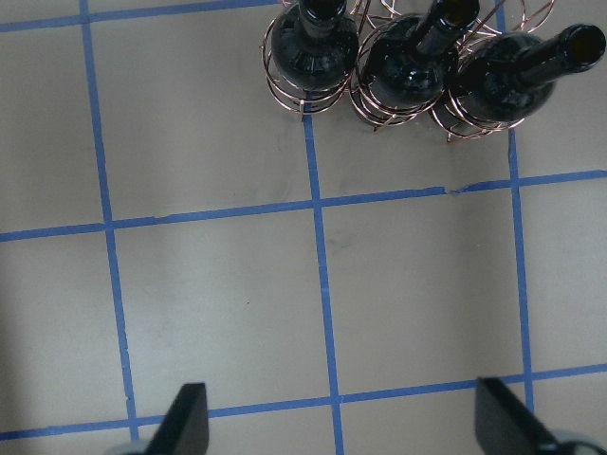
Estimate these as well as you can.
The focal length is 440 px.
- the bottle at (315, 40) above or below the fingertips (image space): Above.
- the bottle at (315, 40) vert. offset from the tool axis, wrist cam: Up by 0.177 m.
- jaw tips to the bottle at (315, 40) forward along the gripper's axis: 0.168 m.
